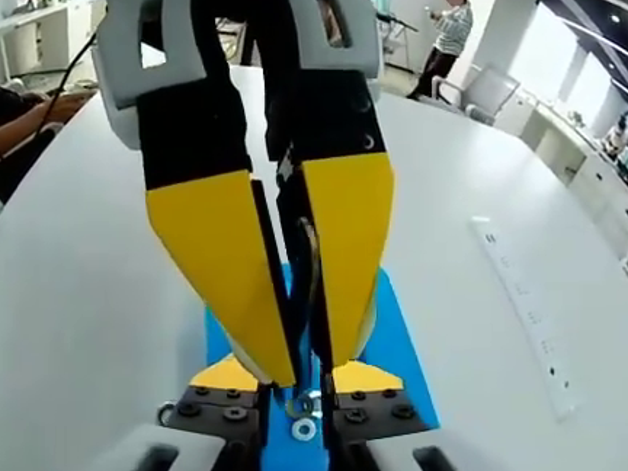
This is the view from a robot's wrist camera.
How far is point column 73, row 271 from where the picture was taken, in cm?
19.3

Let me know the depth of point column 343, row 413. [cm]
7.5

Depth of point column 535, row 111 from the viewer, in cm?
213.0

